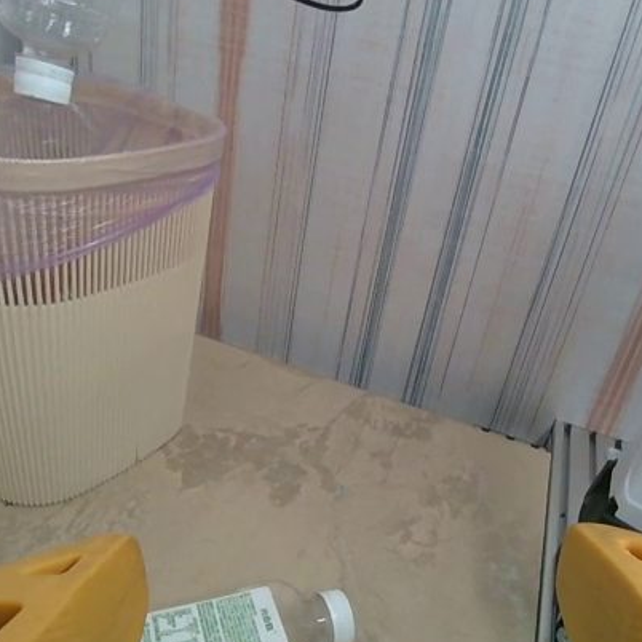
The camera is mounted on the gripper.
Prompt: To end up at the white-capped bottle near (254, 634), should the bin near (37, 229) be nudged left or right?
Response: Right

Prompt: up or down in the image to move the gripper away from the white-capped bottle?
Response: Up

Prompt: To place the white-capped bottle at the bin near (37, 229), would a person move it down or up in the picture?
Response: Up

